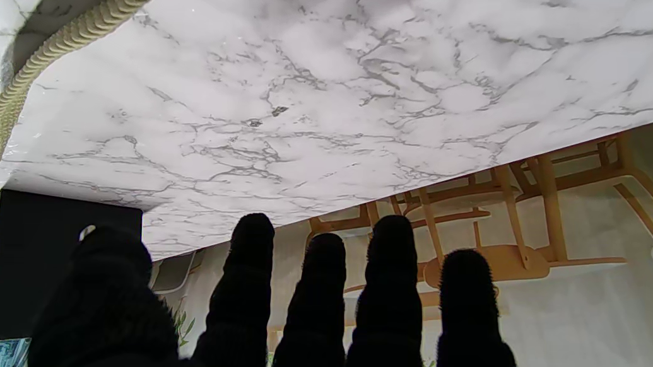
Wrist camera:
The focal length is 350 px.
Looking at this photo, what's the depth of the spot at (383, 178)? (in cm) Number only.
42.4
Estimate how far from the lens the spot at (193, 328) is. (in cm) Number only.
77.3
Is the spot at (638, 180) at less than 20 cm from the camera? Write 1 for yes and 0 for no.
0
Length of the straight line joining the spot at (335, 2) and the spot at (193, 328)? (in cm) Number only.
80.3
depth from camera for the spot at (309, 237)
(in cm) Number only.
70.7
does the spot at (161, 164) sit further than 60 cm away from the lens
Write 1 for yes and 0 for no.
0
